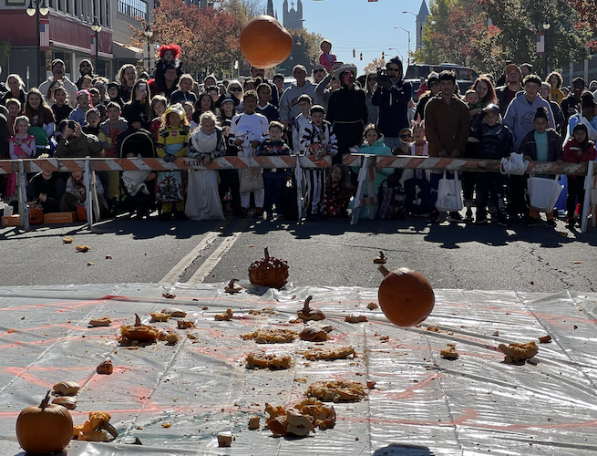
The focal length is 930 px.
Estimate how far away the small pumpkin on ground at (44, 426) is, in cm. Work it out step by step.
Edge pixels: (48, 390), (48, 454)
Physical span ≈ 31.9 cm
Span in pixels = 454 - 390 = 64 px
Distance from the camera = focal length × physical span / span in pixels = 930 × 31.9 / 64 = 463.5 cm
